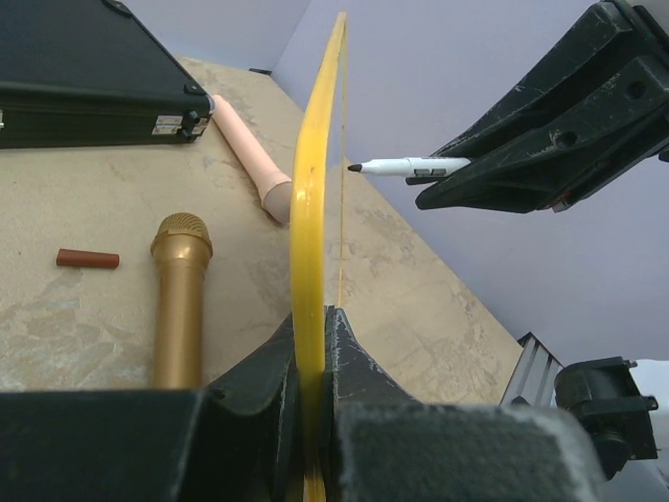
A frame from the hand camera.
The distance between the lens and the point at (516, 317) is 0.69 m.
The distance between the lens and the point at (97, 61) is 0.39 m.
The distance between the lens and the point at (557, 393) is 0.40 m.
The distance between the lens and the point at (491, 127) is 0.22 m.
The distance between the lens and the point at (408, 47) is 0.71 m.
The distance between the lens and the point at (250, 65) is 0.81 m.
